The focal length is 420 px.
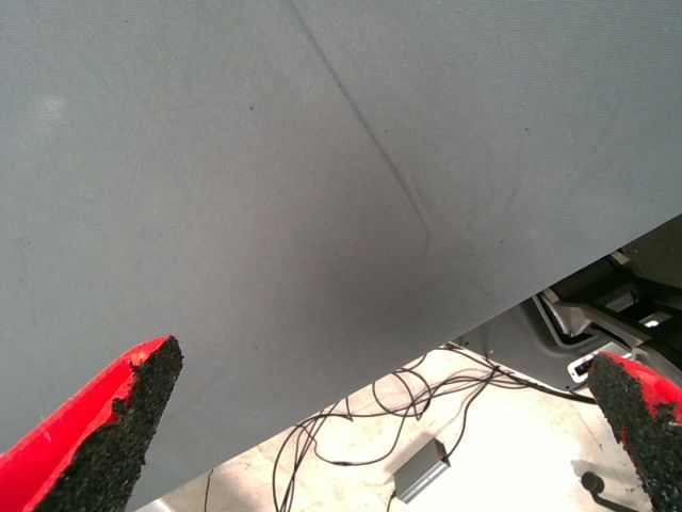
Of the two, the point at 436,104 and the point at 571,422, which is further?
the point at 571,422

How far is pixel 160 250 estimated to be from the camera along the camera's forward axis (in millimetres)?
233

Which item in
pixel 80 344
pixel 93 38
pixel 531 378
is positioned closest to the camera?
pixel 93 38

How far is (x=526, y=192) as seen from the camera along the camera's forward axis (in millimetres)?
228

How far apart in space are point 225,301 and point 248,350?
35 mm

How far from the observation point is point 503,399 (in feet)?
4.450

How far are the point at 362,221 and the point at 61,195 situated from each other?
16.3 centimetres

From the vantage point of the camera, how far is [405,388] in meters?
1.331

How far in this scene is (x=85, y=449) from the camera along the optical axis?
0.062 metres

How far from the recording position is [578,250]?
23.9cm

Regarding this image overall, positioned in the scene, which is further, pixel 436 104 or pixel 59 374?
pixel 59 374

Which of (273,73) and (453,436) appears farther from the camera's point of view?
(453,436)

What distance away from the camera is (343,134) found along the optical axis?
0.215m

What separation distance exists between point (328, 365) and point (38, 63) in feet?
0.726

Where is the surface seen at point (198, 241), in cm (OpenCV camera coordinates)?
(-8.4, -1.1, 23.2)

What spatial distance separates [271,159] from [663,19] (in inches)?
8.12

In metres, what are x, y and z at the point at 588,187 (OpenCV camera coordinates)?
(0.133, -0.041, 0.228)

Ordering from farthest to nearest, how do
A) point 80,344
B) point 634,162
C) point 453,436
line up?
point 453,436
point 80,344
point 634,162

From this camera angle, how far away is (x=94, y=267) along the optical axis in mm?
235

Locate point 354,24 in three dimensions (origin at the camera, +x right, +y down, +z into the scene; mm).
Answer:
(3, -114, 198)

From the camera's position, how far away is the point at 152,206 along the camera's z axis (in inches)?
8.83

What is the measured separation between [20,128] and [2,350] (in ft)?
0.446

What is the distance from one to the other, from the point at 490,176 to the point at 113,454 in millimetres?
210
